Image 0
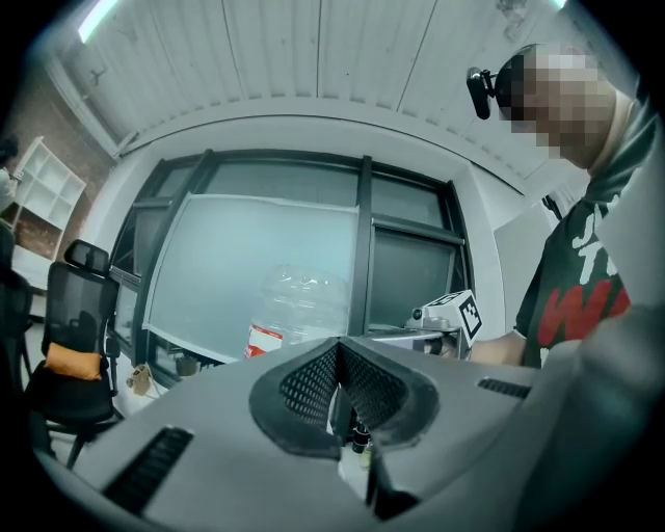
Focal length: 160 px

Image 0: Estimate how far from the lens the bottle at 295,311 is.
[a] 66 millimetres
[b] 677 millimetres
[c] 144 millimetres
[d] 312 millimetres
[d] 312 millimetres
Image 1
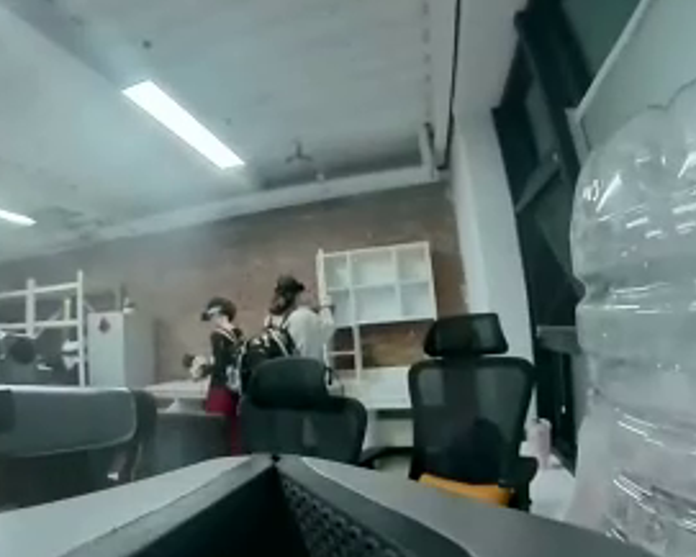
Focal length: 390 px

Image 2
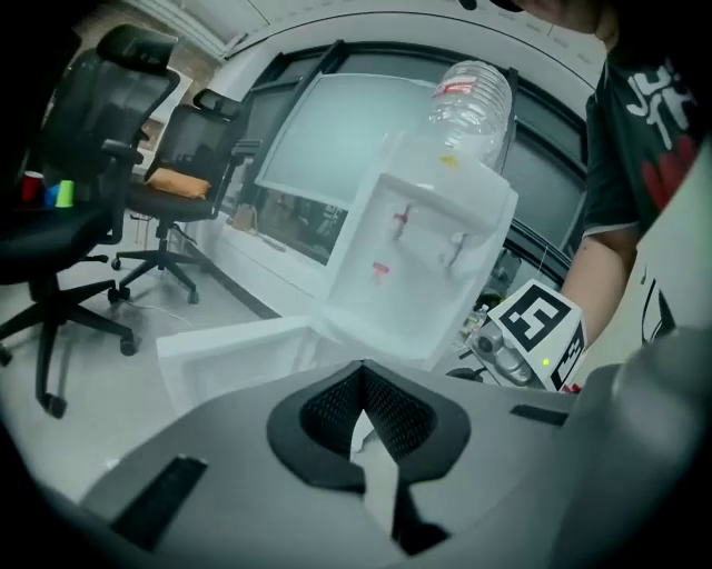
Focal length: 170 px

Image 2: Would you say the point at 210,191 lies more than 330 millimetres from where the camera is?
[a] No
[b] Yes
[b] Yes
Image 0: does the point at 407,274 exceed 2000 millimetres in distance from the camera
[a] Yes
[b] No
[b] No
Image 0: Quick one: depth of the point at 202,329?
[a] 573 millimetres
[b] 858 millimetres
[b] 858 millimetres
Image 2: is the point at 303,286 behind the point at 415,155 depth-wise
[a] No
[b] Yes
[b] Yes
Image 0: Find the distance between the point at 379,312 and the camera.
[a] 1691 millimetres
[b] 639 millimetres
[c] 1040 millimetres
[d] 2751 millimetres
[c] 1040 millimetres
